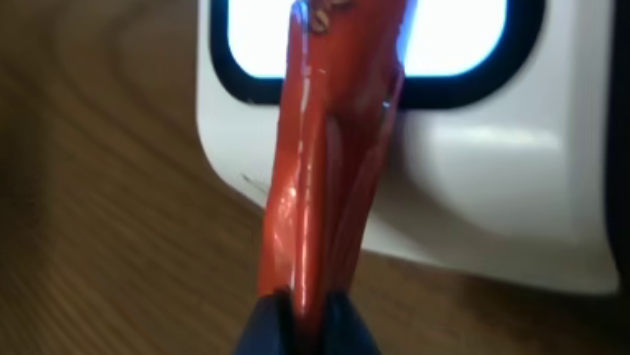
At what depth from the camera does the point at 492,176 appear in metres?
0.085

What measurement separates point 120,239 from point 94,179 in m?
0.041

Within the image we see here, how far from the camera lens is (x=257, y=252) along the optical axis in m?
0.186

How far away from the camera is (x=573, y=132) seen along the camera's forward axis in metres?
0.078

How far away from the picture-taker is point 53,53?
316 mm

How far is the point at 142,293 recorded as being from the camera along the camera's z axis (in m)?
0.214

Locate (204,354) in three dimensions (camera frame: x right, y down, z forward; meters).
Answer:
(-0.039, 0.061, 0.189)

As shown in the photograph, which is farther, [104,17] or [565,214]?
[104,17]

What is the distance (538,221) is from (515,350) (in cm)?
5.9

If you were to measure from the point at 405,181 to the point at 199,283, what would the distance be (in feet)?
0.403

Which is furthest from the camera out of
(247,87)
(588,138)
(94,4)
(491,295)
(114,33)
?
(94,4)

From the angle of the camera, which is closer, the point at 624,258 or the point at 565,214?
the point at 565,214

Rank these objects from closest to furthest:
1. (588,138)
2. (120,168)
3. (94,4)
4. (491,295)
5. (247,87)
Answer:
1. (588,138)
2. (247,87)
3. (491,295)
4. (120,168)
5. (94,4)

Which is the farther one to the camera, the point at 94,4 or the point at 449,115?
the point at 94,4

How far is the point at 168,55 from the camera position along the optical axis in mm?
246

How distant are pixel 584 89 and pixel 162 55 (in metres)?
0.211

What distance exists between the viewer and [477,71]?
84 mm

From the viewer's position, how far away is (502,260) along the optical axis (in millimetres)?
110

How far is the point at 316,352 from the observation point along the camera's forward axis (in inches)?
2.97

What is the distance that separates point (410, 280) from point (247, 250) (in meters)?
0.062

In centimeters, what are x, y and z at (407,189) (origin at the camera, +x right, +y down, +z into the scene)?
(1.7, 0.2, 9.9)

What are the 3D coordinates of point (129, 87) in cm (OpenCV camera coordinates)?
(-9.2, -4.4, 25.8)

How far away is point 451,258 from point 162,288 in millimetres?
126
